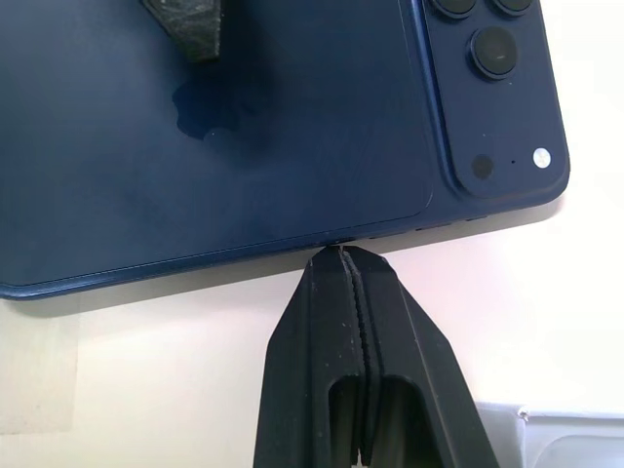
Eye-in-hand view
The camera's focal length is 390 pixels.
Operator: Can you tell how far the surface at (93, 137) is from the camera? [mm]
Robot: About 87 mm.
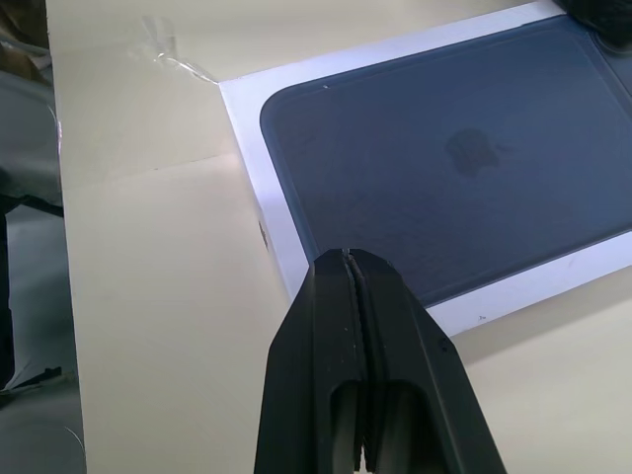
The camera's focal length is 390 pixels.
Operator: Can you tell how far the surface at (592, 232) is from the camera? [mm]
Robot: About 116 mm.
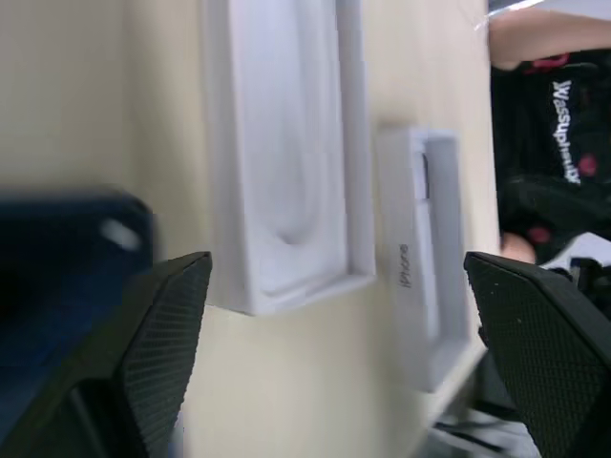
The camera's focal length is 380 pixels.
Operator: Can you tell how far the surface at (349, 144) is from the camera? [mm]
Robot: About 219 mm.
